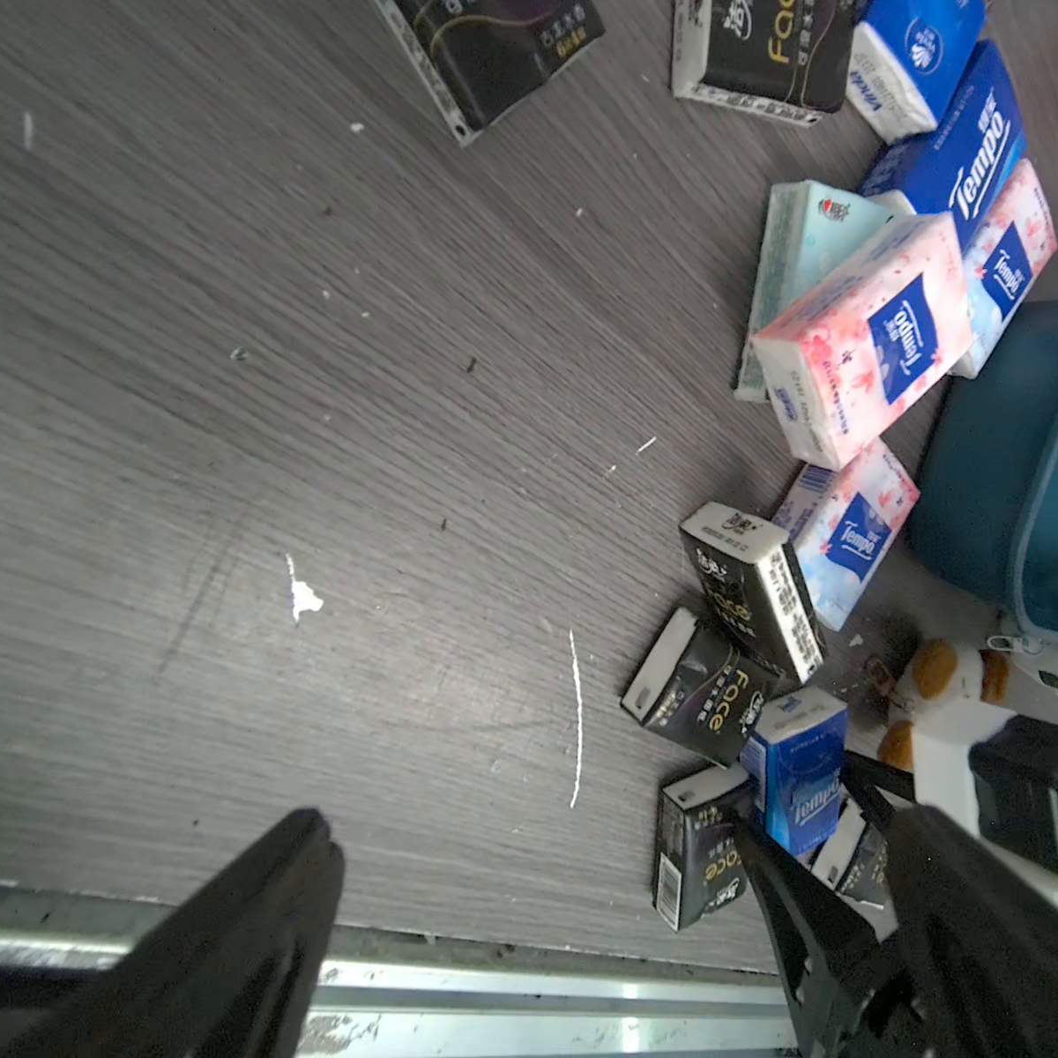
Operator: 80 mm wide hole, the pink Tempo pack at 877,332 pass or not
(yes/no)
Robot: yes
